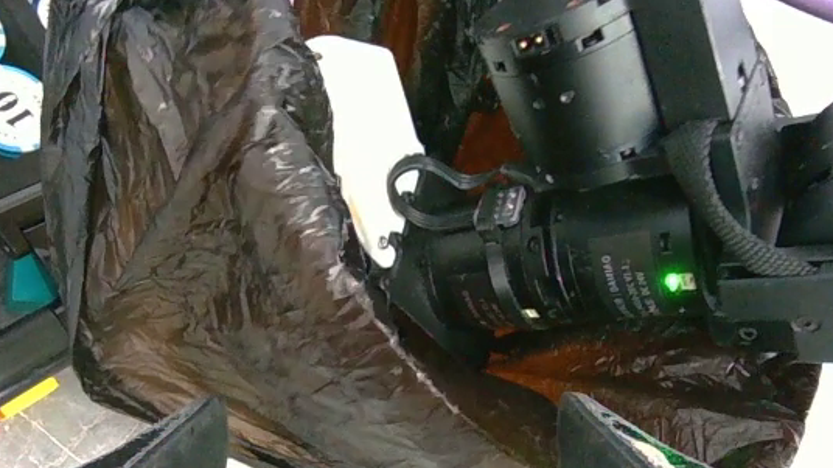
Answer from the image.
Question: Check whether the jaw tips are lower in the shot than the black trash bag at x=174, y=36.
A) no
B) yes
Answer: B)

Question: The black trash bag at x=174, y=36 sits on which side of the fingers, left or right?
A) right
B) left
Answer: B)

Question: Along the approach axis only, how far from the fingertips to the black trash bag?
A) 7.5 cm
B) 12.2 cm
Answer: A)

